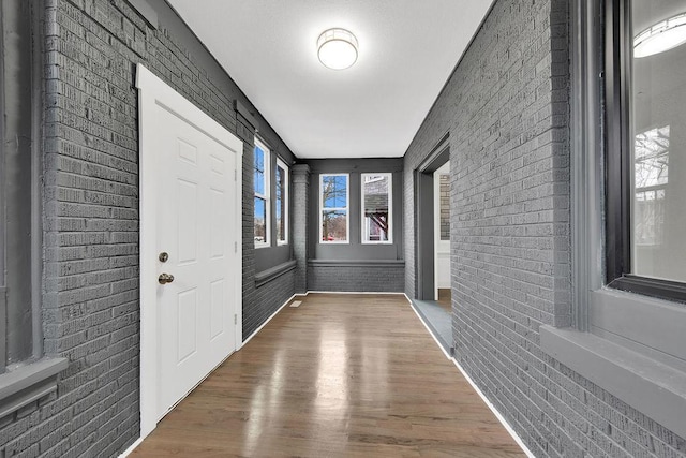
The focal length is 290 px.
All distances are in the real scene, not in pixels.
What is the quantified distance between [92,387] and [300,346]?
1.85 m

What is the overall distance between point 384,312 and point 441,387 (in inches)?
82.5

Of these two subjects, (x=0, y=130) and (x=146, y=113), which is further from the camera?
(x=146, y=113)

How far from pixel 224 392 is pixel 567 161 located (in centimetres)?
257

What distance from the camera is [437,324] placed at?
341cm

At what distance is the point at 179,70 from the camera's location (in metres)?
2.05

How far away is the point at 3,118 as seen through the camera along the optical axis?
111 centimetres

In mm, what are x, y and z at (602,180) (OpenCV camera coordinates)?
(1090, -202, 1224)

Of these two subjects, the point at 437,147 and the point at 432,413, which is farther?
the point at 437,147

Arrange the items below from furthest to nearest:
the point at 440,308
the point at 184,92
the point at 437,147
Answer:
the point at 440,308 → the point at 437,147 → the point at 184,92

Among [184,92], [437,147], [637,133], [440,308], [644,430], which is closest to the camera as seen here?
[644,430]

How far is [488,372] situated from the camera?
6.50ft

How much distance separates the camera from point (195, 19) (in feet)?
6.66

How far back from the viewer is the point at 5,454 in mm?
1051

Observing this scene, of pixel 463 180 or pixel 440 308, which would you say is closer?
pixel 463 180

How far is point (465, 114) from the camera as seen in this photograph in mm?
2369

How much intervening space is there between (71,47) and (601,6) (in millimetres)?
2287

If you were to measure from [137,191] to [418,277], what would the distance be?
4.01 metres

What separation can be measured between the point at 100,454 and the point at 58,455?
25cm

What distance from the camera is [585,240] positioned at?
1279mm

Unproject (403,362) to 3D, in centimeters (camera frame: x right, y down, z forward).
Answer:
(55, 121, 265)

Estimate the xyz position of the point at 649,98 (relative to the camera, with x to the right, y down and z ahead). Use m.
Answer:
(1.17, -0.50, 1.11)

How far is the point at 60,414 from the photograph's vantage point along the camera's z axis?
1.24 metres
